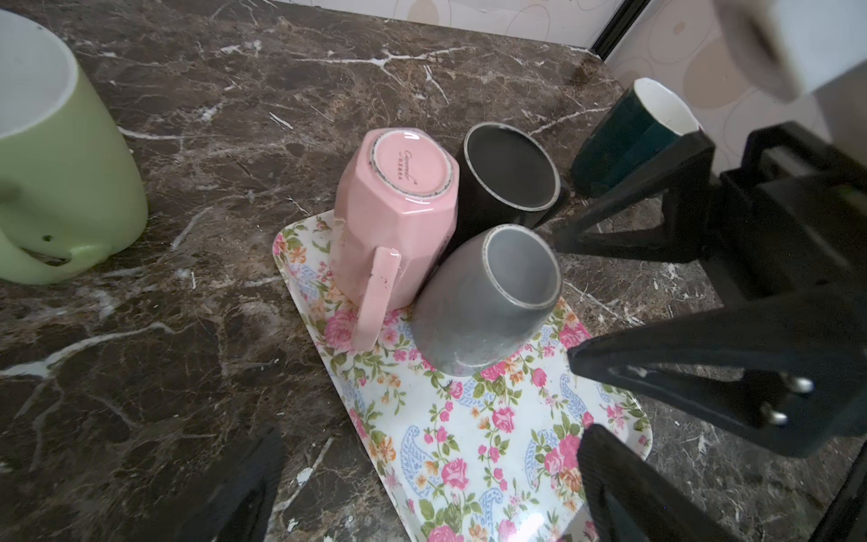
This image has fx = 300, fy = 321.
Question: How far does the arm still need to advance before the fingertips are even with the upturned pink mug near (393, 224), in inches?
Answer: 3.7 in

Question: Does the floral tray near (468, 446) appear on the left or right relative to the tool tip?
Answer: Right

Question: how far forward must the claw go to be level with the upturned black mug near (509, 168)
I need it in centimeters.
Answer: 16.7 cm

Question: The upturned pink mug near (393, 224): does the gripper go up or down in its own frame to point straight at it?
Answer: Up

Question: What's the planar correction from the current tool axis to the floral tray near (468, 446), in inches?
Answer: 1.2 in right / 4.7 in down

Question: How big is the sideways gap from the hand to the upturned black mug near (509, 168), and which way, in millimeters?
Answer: 61 mm right

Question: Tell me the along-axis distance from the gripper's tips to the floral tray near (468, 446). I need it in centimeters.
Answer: 8.3 cm

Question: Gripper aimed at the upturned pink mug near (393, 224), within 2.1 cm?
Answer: No

